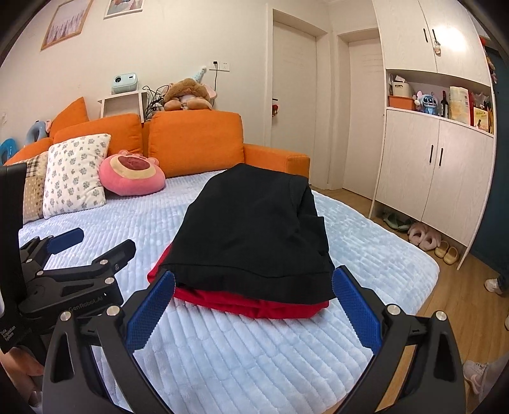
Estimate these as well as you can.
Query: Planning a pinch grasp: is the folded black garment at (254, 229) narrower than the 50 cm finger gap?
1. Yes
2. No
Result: 1
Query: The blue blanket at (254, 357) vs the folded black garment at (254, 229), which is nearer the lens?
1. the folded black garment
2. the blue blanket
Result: 2
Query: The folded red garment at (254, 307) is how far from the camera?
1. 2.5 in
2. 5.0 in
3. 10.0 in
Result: 3
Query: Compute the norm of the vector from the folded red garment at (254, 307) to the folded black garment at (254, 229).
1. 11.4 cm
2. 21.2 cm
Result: 1
